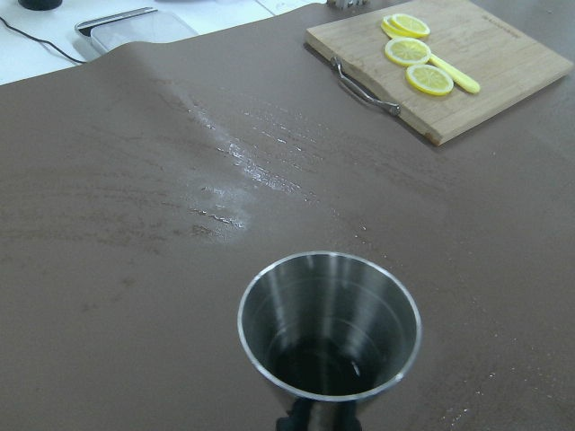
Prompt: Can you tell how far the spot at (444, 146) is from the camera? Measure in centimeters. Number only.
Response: 47.0

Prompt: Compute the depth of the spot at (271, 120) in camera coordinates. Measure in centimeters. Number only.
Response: 45.3

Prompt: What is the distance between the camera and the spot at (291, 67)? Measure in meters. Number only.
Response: 0.521

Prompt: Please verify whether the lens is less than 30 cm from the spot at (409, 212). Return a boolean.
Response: False

